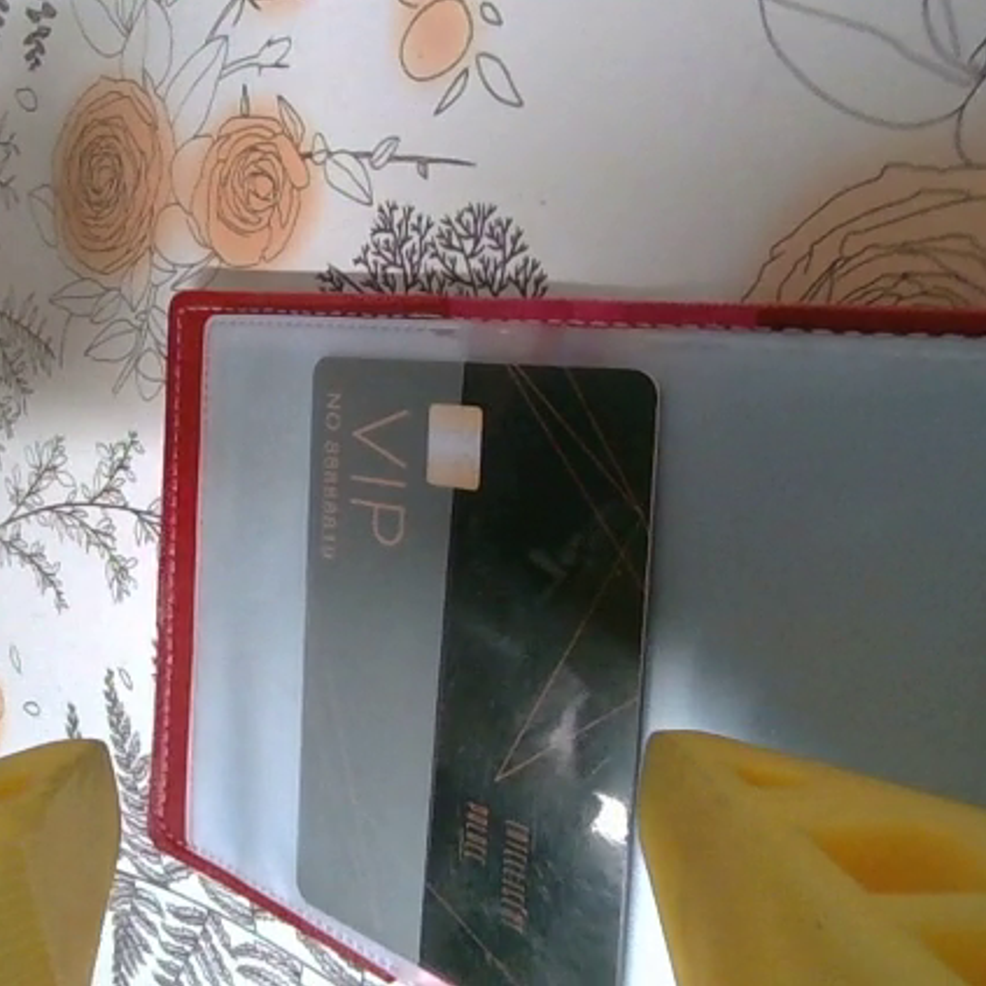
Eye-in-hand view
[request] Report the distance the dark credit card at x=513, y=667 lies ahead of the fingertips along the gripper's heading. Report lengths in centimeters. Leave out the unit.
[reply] 2.6
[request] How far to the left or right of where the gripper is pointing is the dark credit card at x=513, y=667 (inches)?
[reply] right 0.7
